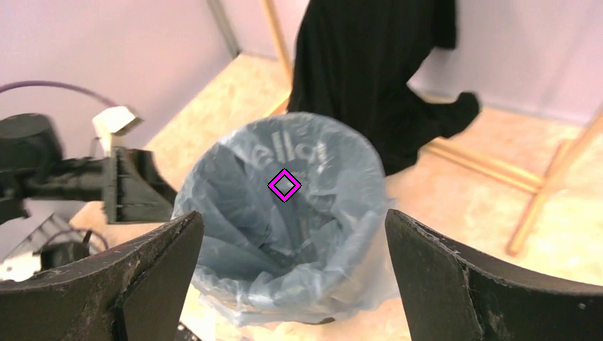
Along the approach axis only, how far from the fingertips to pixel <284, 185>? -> Looks like 8.3 in.
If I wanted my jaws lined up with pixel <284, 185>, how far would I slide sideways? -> Roughly 0.9 in left for pixel <284, 185>.
